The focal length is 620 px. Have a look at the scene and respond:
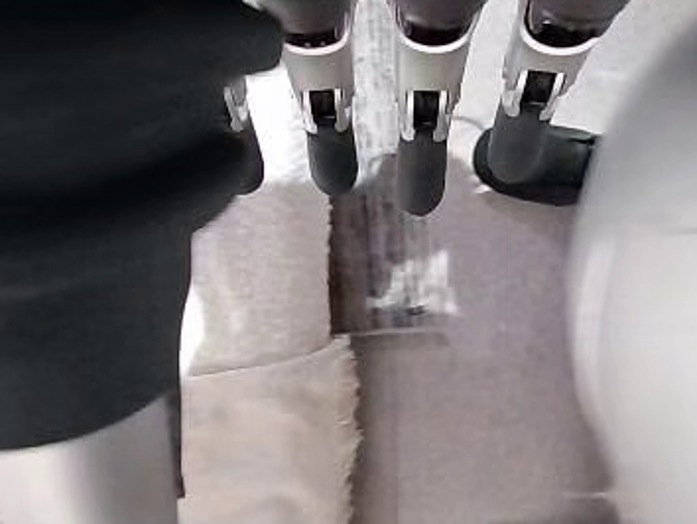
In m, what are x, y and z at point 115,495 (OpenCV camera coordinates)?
(-0.041, 0.041, 0.105)

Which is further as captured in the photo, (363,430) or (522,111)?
(363,430)

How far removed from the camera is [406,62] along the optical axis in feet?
0.50

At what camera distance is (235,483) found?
445mm

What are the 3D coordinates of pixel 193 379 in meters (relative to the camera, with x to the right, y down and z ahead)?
(-0.108, 0.082, 0.425)

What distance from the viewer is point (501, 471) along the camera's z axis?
0.67 meters

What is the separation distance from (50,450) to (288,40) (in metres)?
0.10

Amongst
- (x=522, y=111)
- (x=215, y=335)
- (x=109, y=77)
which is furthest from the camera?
(x=215, y=335)

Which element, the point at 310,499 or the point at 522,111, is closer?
the point at 522,111

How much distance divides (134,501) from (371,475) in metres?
0.58

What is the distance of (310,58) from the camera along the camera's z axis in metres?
0.15

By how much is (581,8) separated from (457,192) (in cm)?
53.8

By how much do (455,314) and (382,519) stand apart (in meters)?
0.24

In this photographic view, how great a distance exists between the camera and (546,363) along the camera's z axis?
66.1cm

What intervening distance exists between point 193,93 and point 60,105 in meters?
0.02

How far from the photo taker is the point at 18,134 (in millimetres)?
70

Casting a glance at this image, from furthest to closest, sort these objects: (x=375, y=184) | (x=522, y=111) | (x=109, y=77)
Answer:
1. (x=375, y=184)
2. (x=522, y=111)
3. (x=109, y=77)

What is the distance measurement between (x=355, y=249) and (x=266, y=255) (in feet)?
0.71

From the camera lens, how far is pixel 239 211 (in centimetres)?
43.9

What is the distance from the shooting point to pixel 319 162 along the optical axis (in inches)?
8.54

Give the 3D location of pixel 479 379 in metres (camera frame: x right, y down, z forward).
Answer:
(0.142, 0.127, 0.664)

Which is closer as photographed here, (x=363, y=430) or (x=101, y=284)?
(x=101, y=284)

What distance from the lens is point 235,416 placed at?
0.44 metres
